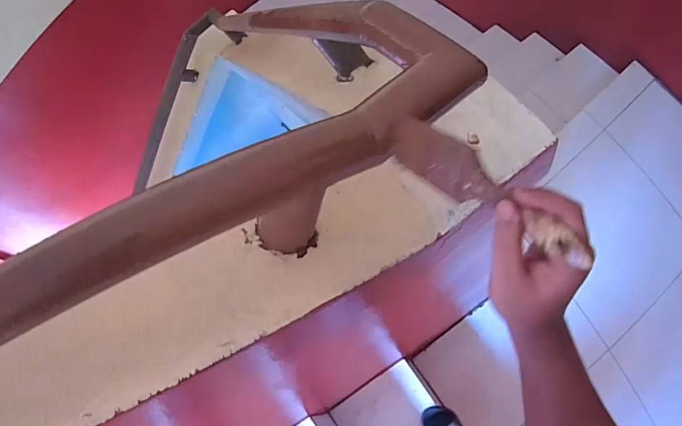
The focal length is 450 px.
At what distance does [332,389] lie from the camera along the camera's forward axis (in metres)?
1.221

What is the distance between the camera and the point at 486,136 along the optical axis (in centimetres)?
51.6

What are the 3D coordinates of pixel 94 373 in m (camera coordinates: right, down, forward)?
(-0.216, 0.136, 0.333)

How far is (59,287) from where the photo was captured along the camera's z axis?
267mm

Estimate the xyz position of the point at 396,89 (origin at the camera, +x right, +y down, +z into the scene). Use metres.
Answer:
(0.053, -0.114, 0.399)

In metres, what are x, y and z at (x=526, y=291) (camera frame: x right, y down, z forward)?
(0.130, 0.049, 0.291)

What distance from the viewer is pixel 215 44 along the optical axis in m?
1.651

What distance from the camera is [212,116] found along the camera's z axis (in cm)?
192.5

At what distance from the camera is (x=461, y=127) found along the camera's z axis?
0.529 meters

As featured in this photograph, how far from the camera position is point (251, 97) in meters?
1.827

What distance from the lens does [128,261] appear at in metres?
0.292

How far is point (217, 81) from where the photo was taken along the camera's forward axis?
1767 mm
